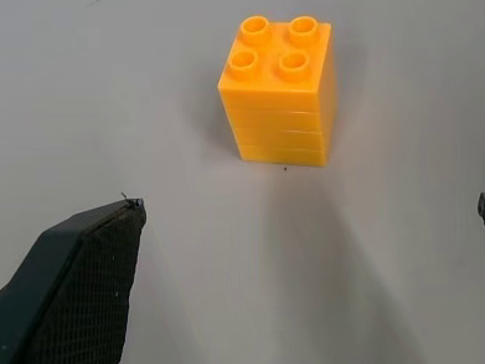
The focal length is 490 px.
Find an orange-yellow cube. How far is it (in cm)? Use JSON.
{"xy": [279, 88], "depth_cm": 14.4}
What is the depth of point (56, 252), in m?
0.070
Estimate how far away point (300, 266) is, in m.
0.149
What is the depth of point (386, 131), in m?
0.176
